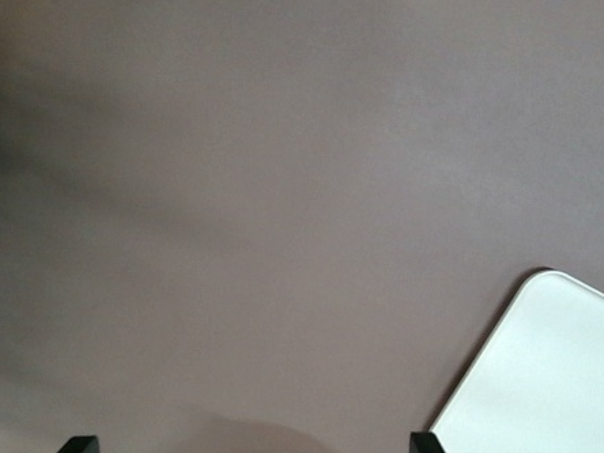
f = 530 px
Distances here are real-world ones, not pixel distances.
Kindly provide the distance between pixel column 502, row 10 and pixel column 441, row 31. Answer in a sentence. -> My estimate is 5.9cm.
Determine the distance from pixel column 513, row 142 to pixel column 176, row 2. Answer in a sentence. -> It's about 33.7cm.
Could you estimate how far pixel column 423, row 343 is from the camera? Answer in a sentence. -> Pixel column 423, row 343 sits about 54.0cm away.
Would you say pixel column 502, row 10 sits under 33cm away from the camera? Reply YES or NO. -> NO
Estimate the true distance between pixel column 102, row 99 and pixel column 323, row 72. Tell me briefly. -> approx 20.5cm
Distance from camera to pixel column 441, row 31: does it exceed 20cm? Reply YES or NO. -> YES
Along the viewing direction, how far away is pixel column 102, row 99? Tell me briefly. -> Maybe 50.0cm.
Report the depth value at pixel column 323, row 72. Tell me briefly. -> 49.7cm, roughly.
